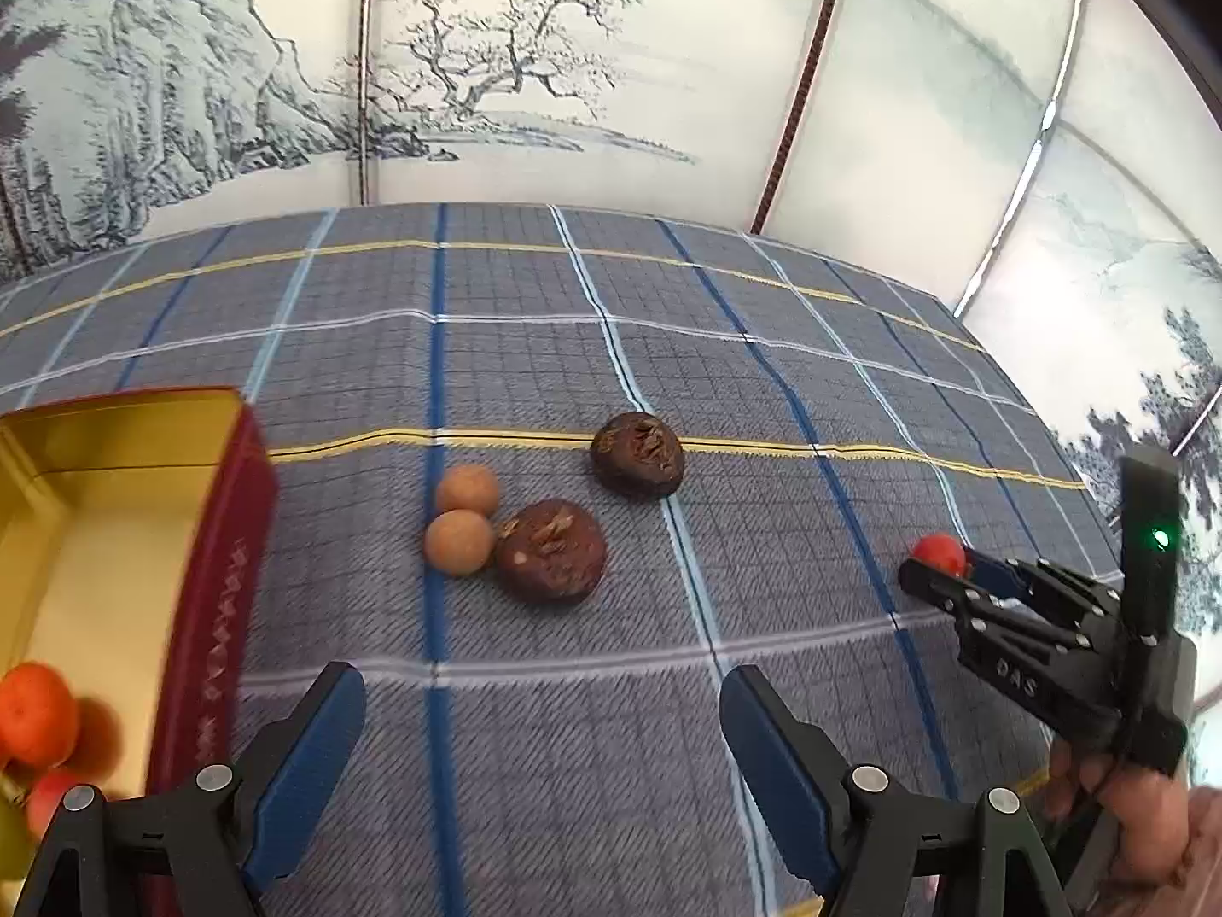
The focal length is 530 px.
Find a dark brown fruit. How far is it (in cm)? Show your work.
Location: (550, 551)
Edge pixels: (496, 550), (606, 550)
Apparent size = 606 - 496 = 110 px
True size ≈ 4.0 cm
Distance = focal length * true size / apparent size = 530 * 4.0 / 110 = 19.3 cm
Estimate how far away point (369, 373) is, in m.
0.260
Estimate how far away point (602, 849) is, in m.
0.145
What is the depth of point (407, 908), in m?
0.119
